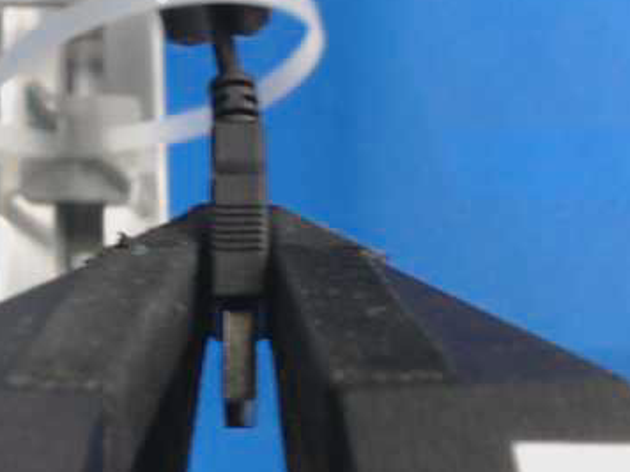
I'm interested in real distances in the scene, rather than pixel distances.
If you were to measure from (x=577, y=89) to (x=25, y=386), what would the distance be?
20.0 centimetres

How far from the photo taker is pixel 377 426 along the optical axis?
7.2cm

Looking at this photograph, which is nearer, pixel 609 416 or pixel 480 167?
pixel 609 416

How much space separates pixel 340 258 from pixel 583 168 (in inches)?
5.32

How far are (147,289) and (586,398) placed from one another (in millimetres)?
47

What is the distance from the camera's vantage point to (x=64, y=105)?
0.18 m

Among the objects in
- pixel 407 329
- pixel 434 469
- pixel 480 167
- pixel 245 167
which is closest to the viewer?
pixel 434 469

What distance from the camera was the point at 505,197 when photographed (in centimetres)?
23.8

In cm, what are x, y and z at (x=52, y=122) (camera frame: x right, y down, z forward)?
(-4.3, -1.9, 18.2)

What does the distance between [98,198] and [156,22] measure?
0.04 meters

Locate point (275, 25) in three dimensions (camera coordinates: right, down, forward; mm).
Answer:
(-9, -46, 246)

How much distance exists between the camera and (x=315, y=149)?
0.23 metres

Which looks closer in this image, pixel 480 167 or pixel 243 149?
pixel 243 149

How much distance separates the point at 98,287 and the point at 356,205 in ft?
0.42

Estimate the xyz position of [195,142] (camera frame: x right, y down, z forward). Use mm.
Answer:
(-24, -19, 229)

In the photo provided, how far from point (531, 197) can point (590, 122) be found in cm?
2.5

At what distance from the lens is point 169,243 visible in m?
0.13

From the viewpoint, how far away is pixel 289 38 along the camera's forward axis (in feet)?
0.80

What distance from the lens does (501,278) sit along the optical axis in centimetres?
22.9

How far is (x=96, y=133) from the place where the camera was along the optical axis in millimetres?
183

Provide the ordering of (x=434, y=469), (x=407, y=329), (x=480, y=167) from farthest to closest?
(x=480, y=167) → (x=407, y=329) → (x=434, y=469)

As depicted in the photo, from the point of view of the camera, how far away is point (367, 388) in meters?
0.08
